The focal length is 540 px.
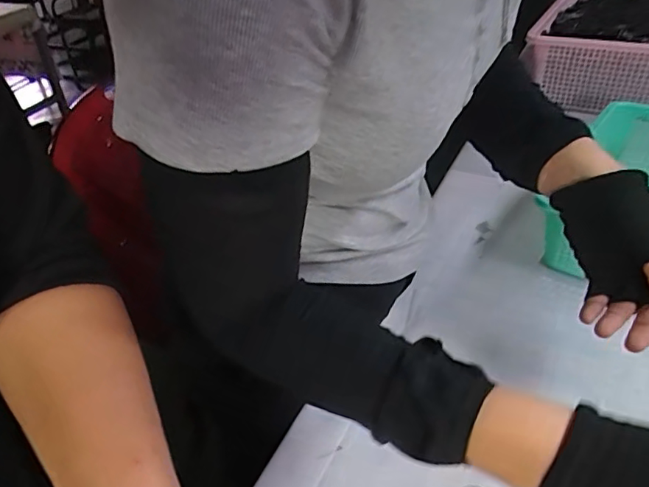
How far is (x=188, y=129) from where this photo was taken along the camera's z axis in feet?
0.745

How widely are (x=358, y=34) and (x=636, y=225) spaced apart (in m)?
0.296

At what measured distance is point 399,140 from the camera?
322 mm

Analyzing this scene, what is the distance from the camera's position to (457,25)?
0.324 meters

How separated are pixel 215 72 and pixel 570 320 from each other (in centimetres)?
54.0

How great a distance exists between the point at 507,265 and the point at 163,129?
1.839 ft

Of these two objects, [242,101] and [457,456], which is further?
[457,456]

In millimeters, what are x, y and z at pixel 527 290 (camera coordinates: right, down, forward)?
(236, 58, 664)

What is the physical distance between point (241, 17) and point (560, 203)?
34.2 cm

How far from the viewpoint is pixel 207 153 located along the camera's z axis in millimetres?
236

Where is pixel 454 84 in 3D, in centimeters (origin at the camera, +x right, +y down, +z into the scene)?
(7.6, -9.5, 34.5)

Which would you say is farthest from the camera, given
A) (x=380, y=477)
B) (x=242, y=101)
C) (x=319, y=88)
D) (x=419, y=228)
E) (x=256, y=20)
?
(x=419, y=228)

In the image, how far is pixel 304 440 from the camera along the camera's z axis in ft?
1.557

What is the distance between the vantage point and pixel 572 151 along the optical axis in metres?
0.456

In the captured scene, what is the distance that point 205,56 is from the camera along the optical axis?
0.664 feet

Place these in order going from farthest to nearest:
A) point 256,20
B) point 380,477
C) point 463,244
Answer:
point 463,244, point 380,477, point 256,20

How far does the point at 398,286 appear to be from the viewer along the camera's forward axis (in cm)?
51.9

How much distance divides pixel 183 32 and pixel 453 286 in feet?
1.776

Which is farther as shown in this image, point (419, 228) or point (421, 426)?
point (419, 228)

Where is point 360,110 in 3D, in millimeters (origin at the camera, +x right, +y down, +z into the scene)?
(18, -69, 293)

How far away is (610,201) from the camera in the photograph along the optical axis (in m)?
0.434

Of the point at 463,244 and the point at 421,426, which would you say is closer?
the point at 421,426

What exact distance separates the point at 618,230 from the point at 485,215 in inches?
13.32
